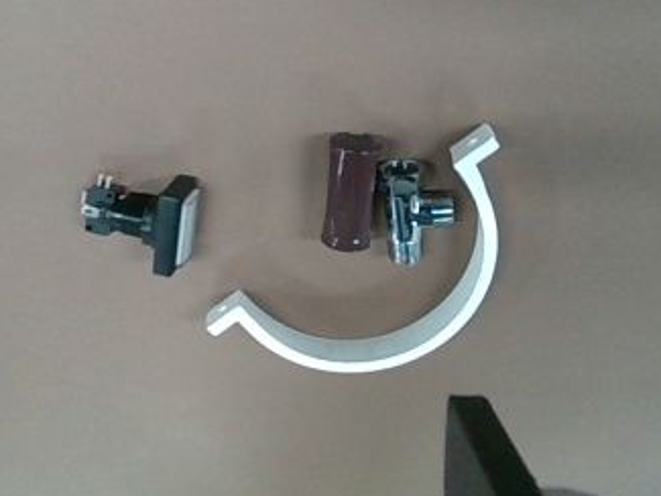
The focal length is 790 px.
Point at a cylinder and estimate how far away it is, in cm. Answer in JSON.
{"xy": [340, 192], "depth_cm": 42.5}
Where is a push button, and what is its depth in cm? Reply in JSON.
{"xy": [157, 222], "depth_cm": 43.2}
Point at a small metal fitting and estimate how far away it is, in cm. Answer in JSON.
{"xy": [405, 212], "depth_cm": 43.4}
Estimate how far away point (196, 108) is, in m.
0.441
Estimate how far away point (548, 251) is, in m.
0.457
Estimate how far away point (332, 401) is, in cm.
50.1
